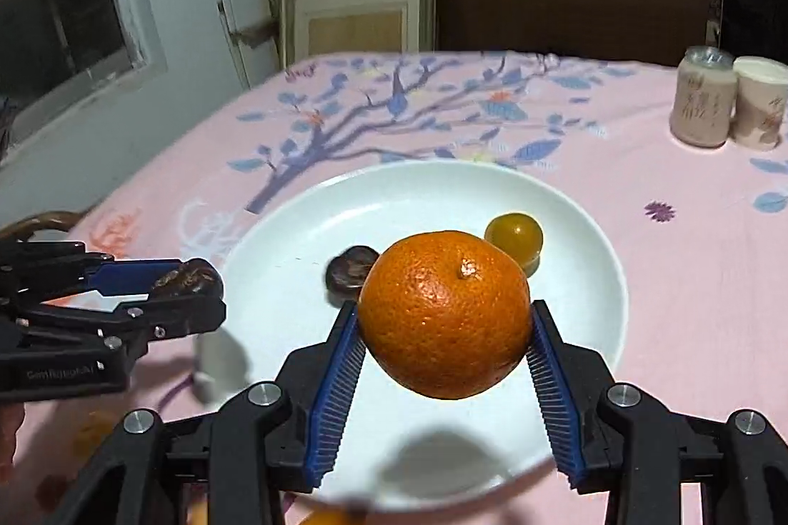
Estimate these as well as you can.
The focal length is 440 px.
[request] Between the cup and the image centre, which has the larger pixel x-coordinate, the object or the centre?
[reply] the object
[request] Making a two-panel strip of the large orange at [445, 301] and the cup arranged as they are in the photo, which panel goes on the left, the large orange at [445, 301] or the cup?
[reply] the large orange
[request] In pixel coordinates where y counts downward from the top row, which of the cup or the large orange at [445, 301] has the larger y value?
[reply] the large orange
